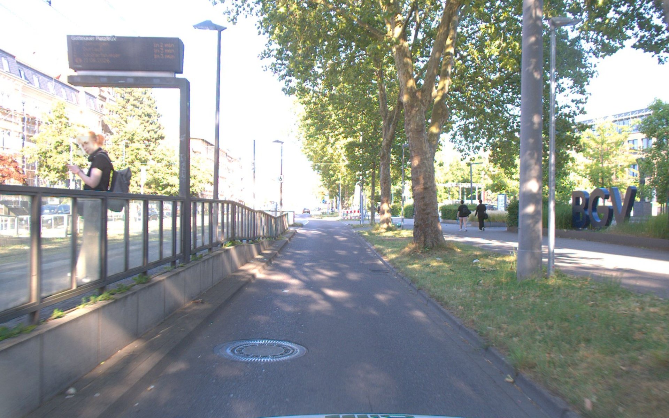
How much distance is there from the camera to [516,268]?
12.0 m

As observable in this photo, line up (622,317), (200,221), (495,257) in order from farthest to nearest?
(495,257) → (200,221) → (622,317)

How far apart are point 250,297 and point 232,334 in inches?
112

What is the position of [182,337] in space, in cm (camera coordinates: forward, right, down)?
(606, -170, 135)

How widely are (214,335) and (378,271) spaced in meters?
8.41

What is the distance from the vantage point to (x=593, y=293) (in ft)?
27.9

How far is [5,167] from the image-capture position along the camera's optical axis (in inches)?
1864

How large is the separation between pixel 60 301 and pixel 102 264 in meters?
1.06

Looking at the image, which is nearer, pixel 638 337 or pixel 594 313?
pixel 638 337

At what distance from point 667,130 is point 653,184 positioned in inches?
112

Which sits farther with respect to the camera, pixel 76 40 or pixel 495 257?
pixel 495 257

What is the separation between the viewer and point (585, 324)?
6.45 metres

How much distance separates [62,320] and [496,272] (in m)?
9.15

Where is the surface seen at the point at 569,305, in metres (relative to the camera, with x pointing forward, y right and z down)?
(7.70, 3.15, 1.30)

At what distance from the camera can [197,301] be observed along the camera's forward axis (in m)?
8.19

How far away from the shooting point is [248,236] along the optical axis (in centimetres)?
1537

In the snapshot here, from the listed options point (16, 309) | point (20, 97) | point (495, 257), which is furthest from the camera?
point (20, 97)

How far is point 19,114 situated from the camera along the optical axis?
6375cm

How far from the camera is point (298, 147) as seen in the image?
65.0 metres

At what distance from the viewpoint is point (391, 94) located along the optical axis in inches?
1285

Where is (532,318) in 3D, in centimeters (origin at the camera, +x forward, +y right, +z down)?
(700, 240, 134)

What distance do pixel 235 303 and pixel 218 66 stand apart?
5.09m

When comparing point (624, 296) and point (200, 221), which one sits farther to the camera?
point (200, 221)
